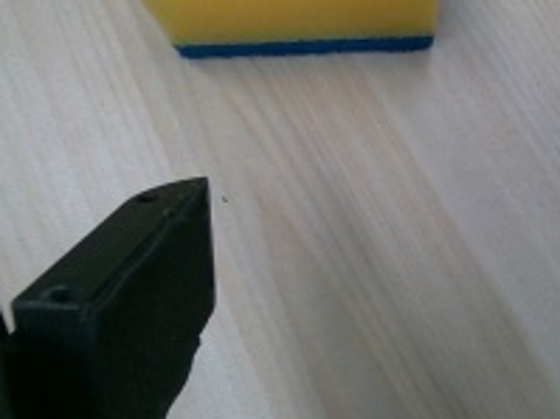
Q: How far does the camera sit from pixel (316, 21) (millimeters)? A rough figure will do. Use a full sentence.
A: Along the camera's viewing axis, pixel (316, 21) is 149 millimeters out.
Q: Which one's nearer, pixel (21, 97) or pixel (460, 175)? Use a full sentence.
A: Looking at pixel (21, 97) and pixel (460, 175), what sits nearer the lens is pixel (460, 175).
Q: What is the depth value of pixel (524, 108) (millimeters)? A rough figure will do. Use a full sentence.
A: The z-distance from the camera to pixel (524, 108) is 153 millimeters.
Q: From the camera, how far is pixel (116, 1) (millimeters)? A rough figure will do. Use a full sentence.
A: Relative to the camera, pixel (116, 1) sits at a depth of 181 millimeters.
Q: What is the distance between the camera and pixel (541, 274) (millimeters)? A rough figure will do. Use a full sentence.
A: Measured from the camera, pixel (541, 274) is 144 millimeters away.
